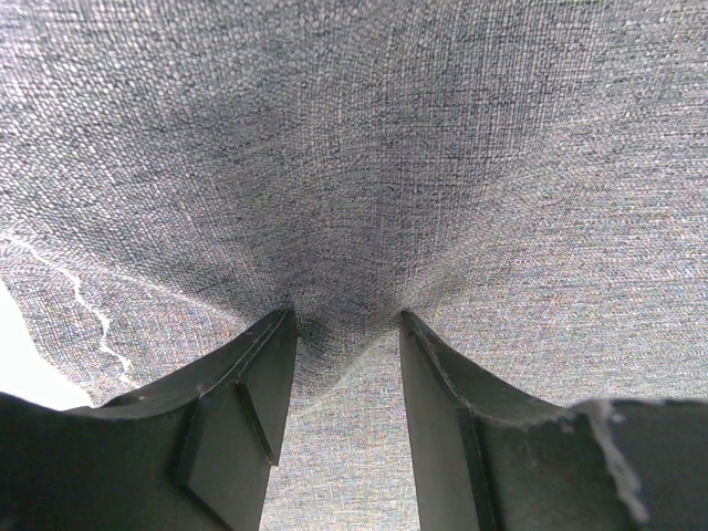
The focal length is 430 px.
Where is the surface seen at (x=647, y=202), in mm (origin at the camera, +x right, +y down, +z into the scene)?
(86, -20, 127)

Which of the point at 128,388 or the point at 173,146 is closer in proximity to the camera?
the point at 173,146

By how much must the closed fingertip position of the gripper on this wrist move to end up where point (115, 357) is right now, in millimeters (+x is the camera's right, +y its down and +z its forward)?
(-86, 17, 11)

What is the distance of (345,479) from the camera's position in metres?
0.24

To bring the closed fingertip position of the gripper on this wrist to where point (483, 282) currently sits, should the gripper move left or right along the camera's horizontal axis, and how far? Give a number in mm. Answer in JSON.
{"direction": "right", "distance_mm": 47}

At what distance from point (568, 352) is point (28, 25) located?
0.638 feet

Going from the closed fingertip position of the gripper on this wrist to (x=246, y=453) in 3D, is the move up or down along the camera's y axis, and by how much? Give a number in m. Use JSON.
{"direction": "down", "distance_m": 0.022}

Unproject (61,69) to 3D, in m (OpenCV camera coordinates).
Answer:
(-0.064, -0.043, 0.092)

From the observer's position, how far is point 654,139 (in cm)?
11.4

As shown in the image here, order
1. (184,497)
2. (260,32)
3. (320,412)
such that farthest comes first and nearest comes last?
1. (320,412)
2. (260,32)
3. (184,497)

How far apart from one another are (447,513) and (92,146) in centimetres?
11.2

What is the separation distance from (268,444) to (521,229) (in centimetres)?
9.5

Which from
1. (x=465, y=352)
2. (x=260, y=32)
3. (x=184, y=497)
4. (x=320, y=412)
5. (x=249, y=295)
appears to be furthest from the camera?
(x=320, y=412)

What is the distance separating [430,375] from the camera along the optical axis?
0.09 meters

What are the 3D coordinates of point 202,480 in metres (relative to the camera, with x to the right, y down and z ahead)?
(-0.024, 0.033, 0.066)

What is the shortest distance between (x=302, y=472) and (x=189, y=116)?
194mm

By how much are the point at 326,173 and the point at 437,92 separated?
0.03 meters

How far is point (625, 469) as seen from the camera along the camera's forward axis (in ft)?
0.10

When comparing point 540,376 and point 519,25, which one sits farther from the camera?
point 540,376

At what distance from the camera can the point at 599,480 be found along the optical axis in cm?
3.1

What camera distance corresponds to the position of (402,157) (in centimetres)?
11.2

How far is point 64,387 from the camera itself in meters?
0.17

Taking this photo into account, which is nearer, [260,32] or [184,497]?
[184,497]

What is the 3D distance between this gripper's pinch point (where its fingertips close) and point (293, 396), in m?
0.05

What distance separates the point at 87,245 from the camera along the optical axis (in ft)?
0.40

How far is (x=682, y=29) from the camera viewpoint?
0.10 m

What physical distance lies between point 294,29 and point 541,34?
0.05 metres
